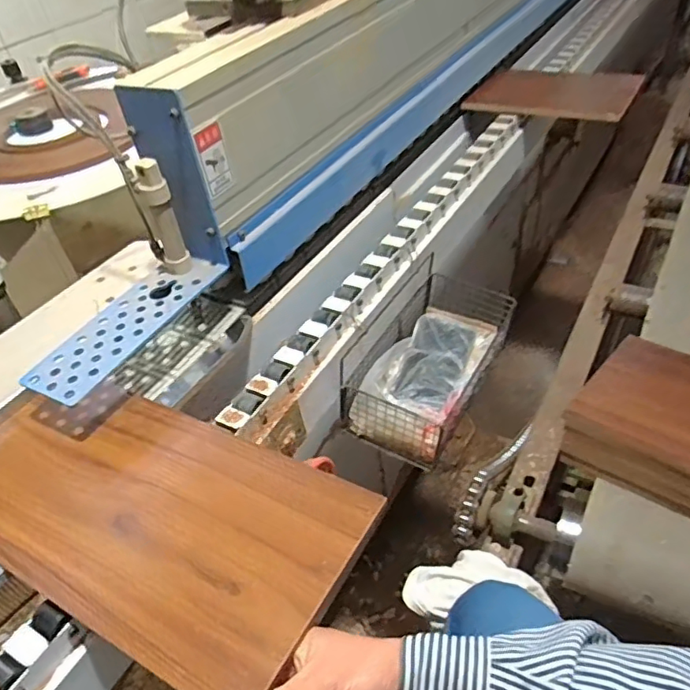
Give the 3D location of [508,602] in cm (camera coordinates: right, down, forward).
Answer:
(18.5, 29.3, 60.7)

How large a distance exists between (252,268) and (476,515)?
17.55 inches

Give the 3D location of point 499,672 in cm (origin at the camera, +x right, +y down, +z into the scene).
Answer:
(10.2, 21.6, 34.7)

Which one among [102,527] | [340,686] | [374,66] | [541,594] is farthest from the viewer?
[374,66]

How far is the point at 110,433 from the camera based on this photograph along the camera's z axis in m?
0.524

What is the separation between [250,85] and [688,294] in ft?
2.702

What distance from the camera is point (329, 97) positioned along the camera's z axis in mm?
781

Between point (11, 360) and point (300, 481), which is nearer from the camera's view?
point (300, 481)

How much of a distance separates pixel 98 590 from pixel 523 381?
1585 mm

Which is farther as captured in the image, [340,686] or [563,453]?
[563,453]

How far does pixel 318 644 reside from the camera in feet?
1.178

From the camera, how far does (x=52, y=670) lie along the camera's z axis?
0.387 meters

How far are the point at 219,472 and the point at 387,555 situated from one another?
3.413 ft

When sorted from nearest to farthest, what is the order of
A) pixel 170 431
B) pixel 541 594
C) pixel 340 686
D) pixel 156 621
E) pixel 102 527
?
1. pixel 340 686
2. pixel 156 621
3. pixel 102 527
4. pixel 170 431
5. pixel 541 594

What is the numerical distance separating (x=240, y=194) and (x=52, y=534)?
44.6 cm

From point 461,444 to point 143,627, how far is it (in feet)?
4.307

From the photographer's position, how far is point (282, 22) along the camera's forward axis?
68.3 cm

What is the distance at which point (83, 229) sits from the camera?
266.0cm

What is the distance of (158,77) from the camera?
652 millimetres

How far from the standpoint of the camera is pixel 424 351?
0.791m

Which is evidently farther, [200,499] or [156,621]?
[200,499]

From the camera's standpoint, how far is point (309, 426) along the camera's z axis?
0.640m

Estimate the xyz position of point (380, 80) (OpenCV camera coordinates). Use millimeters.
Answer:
(50, -370, 855)
